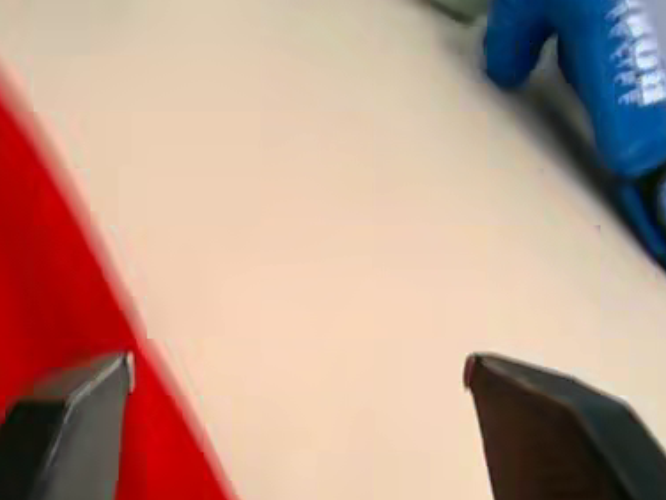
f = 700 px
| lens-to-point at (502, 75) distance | 598 millimetres |
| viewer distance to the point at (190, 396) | 191 millimetres |
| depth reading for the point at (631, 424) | 74 millimetres |
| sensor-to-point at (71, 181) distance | 224 millimetres |
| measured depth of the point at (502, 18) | 593 millimetres |
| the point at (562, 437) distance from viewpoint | 76 millimetres |
